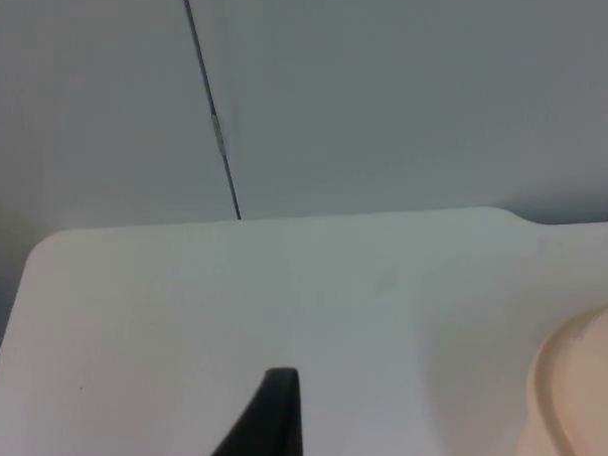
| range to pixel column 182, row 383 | 53.9cm |
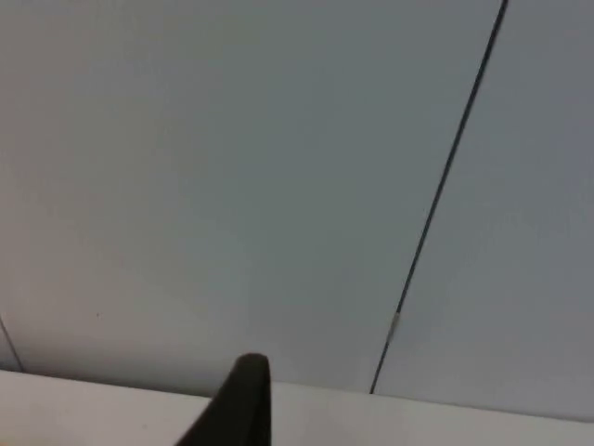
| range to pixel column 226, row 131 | 40.5cm |
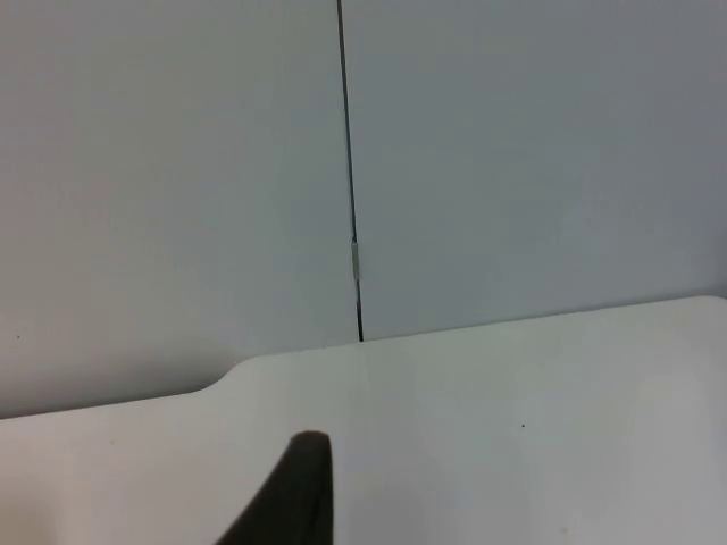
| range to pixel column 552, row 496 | 56.8cm |
